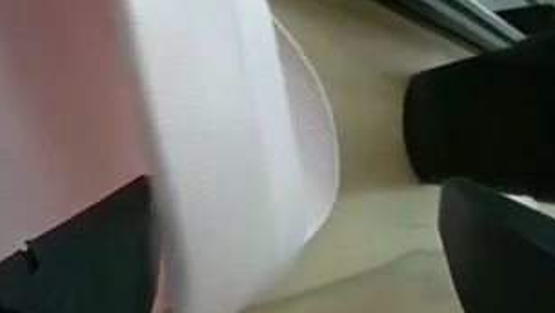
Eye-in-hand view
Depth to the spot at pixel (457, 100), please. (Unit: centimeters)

About 30.3 cm.

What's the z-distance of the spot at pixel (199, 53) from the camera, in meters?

Estimated at 0.111 m.

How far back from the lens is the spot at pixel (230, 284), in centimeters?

The depth is 11.4 cm.

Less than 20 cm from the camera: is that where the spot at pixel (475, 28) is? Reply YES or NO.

NO.

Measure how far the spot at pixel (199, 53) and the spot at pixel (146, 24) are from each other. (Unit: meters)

It's about 0.016 m.

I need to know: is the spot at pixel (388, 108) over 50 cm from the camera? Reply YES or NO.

NO.

